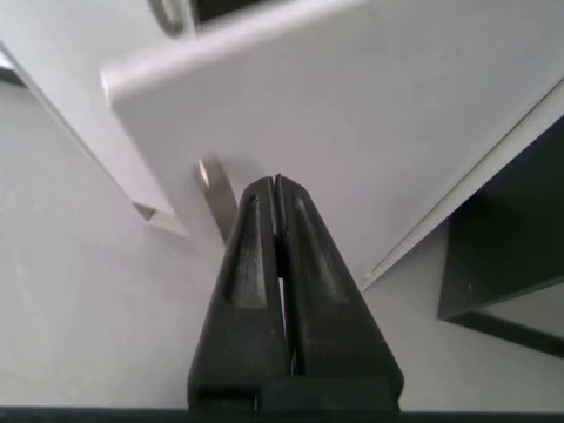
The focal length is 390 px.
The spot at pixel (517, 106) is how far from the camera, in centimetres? 28.8 cm.
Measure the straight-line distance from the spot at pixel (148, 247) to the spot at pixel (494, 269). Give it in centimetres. 77.0 cm.
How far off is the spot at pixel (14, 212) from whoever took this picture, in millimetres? 1013 mm.
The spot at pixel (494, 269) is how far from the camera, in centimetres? 71.1 cm.
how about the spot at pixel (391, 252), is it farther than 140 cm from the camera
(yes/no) No.
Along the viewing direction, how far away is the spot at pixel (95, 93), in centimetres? 47.2 cm.
